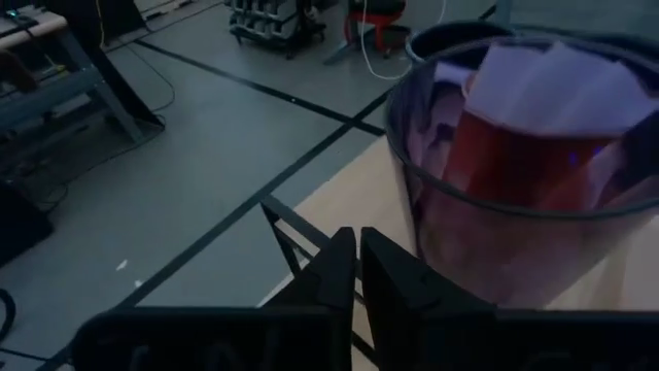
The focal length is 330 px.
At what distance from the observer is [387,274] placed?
0.075 metres

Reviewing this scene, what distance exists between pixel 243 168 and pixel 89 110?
4.095ft

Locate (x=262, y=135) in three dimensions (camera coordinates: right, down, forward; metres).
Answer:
(-0.443, -0.340, 2.121)

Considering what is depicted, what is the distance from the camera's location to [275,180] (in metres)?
1.801

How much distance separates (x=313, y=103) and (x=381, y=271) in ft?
7.597

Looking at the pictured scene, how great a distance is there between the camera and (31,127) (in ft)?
7.270

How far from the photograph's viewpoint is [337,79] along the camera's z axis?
2490 mm

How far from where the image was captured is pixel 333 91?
2.377 m

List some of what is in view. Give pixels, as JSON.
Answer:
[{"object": "tumbler", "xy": [515, 175]}]

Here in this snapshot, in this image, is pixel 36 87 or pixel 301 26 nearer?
pixel 36 87

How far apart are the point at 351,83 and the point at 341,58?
45.8 cm

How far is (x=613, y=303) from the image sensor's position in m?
0.338

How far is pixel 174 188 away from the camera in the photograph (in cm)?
188.1

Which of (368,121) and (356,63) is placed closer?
(368,121)

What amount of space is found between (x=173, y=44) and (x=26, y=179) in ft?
6.755

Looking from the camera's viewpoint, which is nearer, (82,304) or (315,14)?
(82,304)

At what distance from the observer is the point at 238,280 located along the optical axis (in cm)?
141.7

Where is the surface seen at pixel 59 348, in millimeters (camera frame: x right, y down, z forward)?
(-1074, 629, 1301)
